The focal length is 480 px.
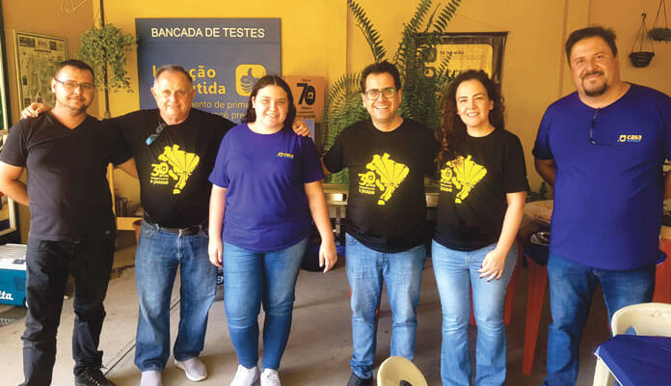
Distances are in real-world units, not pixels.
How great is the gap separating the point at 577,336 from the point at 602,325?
125cm

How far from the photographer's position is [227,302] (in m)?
2.04

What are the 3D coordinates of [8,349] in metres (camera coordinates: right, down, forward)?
(-1.73, 0.83, 2.57)

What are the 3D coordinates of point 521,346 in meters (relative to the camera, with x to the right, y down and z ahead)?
(1.03, 0.86, 2.70)

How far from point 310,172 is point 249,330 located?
0.73 meters

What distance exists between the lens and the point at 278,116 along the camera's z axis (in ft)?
6.15

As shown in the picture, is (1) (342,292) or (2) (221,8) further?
(2) (221,8)

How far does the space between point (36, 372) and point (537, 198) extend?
13.0ft

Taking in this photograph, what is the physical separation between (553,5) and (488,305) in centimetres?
345

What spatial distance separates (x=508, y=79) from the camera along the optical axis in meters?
4.39

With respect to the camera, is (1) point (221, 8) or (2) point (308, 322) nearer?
(2) point (308, 322)

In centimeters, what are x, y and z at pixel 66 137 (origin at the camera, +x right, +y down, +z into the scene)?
(-105, -22, 189)

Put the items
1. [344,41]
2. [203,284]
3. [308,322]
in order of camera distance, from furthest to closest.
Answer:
[344,41], [308,322], [203,284]

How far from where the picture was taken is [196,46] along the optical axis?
4.51 meters

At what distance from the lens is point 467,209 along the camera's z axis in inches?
72.7

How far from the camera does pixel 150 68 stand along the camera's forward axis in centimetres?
456

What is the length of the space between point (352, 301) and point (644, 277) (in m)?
1.12

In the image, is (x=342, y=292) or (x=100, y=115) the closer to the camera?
(x=342, y=292)

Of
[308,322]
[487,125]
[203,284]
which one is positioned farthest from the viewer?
[308,322]

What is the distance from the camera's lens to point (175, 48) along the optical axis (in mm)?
4508

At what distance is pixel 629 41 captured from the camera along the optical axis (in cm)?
424

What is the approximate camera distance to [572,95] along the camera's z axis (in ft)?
6.27

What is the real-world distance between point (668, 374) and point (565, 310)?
72cm
